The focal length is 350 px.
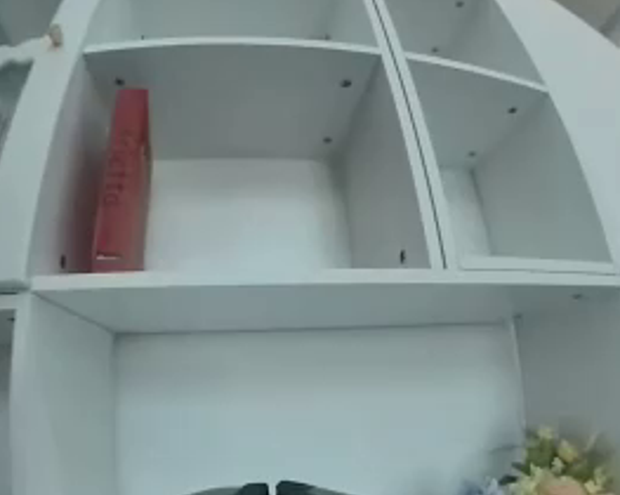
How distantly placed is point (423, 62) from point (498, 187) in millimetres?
295

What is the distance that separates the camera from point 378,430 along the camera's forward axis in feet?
1.65

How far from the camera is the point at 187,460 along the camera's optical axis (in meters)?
0.43

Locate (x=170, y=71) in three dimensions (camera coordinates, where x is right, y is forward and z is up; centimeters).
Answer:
(-18.3, 44.7, 24.4)

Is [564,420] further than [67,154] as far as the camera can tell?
Yes

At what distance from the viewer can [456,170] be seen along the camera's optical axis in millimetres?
717

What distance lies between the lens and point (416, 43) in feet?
2.52

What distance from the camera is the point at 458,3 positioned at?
2.211 ft

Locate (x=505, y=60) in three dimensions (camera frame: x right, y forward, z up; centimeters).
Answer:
(36.9, 61.1, 36.0)

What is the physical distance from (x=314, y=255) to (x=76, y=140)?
1.279 ft

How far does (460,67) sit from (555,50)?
926mm

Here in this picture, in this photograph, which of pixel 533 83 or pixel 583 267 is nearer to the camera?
pixel 583 267

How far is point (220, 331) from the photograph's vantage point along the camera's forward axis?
1.691 ft

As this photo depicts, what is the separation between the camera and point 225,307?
14.93 inches

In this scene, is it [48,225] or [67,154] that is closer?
[48,225]

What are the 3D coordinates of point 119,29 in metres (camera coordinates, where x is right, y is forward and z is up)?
(-0.308, 0.514, 0.378)

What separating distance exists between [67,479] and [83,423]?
76 millimetres

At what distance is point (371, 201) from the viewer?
51.3 centimetres

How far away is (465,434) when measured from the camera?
524 mm

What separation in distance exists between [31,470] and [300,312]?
1.084 ft

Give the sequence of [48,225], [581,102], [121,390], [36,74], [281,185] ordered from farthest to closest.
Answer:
1. [581,102]
2. [281,185]
3. [121,390]
4. [36,74]
5. [48,225]

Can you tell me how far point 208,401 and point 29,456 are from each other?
0.901 ft

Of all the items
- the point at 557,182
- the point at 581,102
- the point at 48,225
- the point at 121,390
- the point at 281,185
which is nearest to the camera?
the point at 48,225
